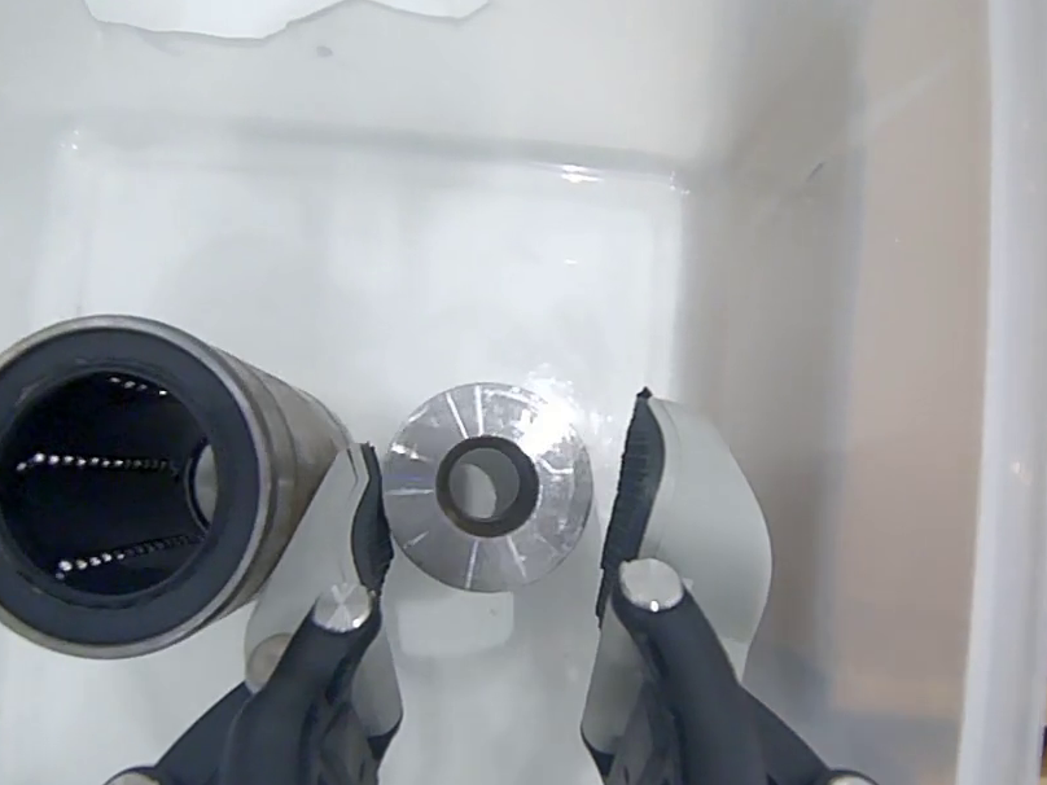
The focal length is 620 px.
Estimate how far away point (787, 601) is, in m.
0.11
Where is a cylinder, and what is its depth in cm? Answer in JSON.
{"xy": [125, 481], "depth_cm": 12.2}
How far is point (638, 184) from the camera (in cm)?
16.7
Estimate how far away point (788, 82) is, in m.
0.12
